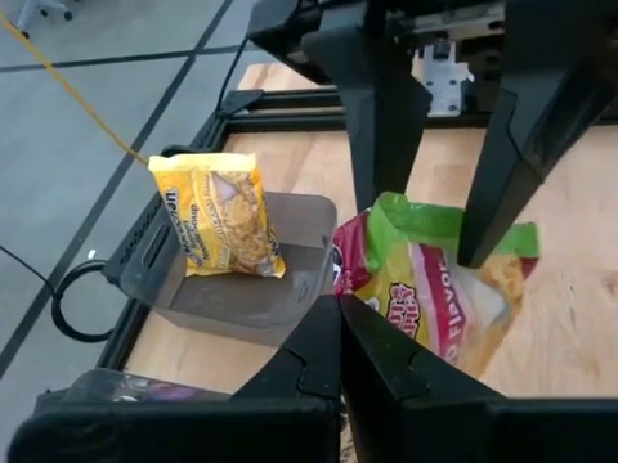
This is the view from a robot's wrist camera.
### Moving forward 700mm along where it's aimed, does the hand stay short of the yellow food packet near (216, 211)? True or false?
false

### Does the grey bin near (246, 286) appear on the right-hand side relative to the gripper? True or false?
false

### How far must I translate sideways so my jaws align with the yellow food packet near (216, 211)?
89mm left

